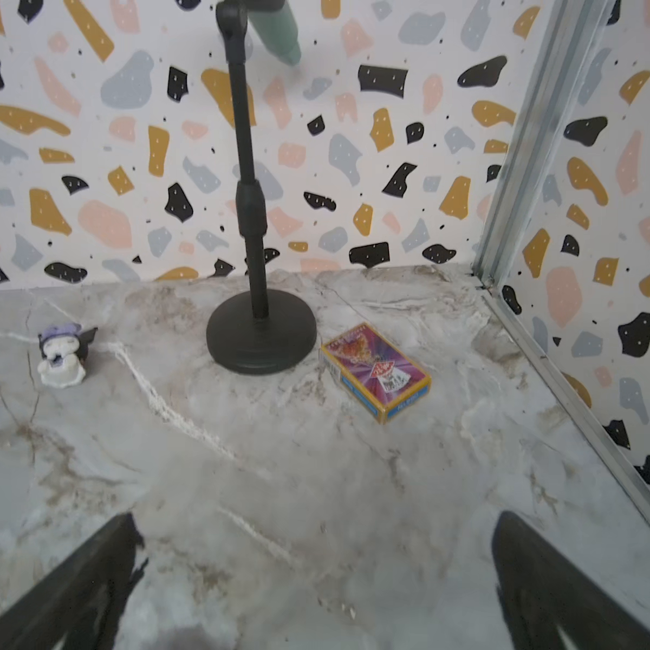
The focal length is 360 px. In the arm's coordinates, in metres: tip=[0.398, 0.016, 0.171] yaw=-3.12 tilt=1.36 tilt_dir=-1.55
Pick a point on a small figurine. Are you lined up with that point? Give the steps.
Small figurine: at (62, 358)
Going straight down, the gripper lands: below the image
Error right in the image: about -0.221 m
Error up in the image: about 0.191 m
Image right, in the arm's axes = (cos(yaw), sin(yaw)) = (cos(-3.12), sin(-3.12)) = (-1.000, -0.022)
Image up, in the arm's axes = (-sin(yaw), cos(yaw)) = (0.022, -1.000)
Move = error right * image right + error up * image up = -0.221 * (-1.000, -0.022) + 0.191 * (0.022, -1.000) = (0.225, -0.186) m
Target = tip + move = (0.398, 0.016) + (0.225, -0.186) = (0.623, -0.170) m
Distance to move = sqrt(0.225^2 + (-0.186)^2) = 0.292 m
Lined up (within 0.02 m)? 0.292 >= 0.02, so no
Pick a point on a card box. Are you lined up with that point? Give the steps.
Card box: at (375, 371)
Going straight down, the gripper lands: below the image
Error right in the image: about 0.056 m
Error up in the image: about 0.186 m
Image right, in the arm's axes = (cos(yaw), sin(yaw)) = (cos(-3.12), sin(-3.12)) = (-1.000, -0.022)
Image up, in the arm's axes = (-sin(yaw), cos(yaw)) = (0.022, -1.000)
Move = error right * image right + error up * image up = 0.056 * (-1.000, -0.022) + 0.186 * (0.022, -1.000) = (-0.052, -0.187) m
Target = tip + move = (0.398, 0.016) + (-0.052, -0.187) = (0.346, -0.171) m
Distance to move = sqrt((-0.052)^2 + (-0.187)^2) = 0.194 m
Lined up (within 0.02 m)? 0.194 >= 0.02, so no
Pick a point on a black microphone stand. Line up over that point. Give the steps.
Black microphone stand: at (260, 337)
Going straight down, the gripper lands: below the image
Error right in the image: about -0.052 m
Error up in the image: about 0.229 m
Image right, in the arm's axes = (cos(yaw), sin(yaw)) = (cos(-3.12), sin(-3.12)) = (-1.000, -0.022)
Image up, in the arm's axes = (-sin(yaw), cos(yaw)) = (0.022, -1.000)
Move = error right * image right + error up * image up = -0.052 * (-1.000, -0.022) + 0.229 * (0.022, -1.000) = (0.057, -0.228) m
Target = tip + move = (0.398, 0.016) + (0.057, -0.228) = (0.455, -0.212) m
Distance to move = sqrt(0.057^2 + (-0.228)^2) = 0.235 m
Lined up already (within 0.02 m)? 0.235 >= 0.02, so no
